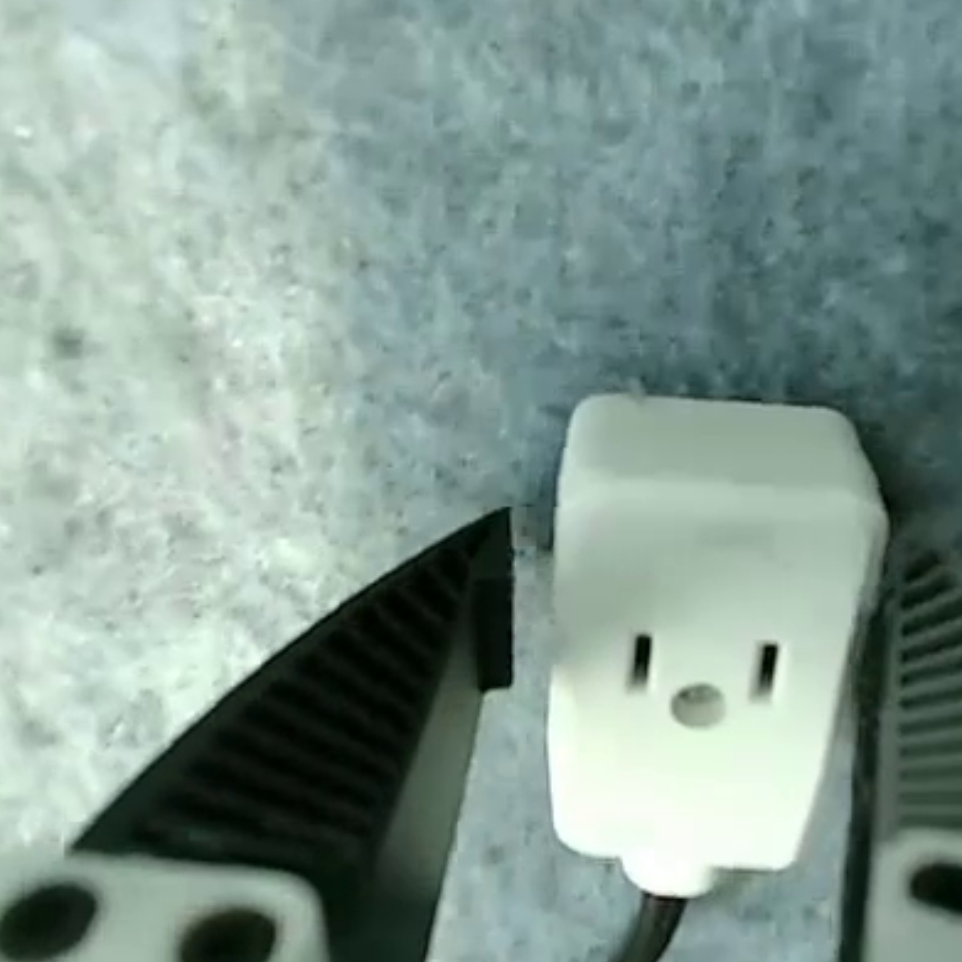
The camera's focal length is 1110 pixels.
Query: how far away is the white plug at (x=719, y=525) from the camera in this shot
Round it.
Result: ~10 centimetres
Query: Would you mind estimating how wide the white plug at (x=719, y=525) is? Round it.
Result: ~3 centimetres
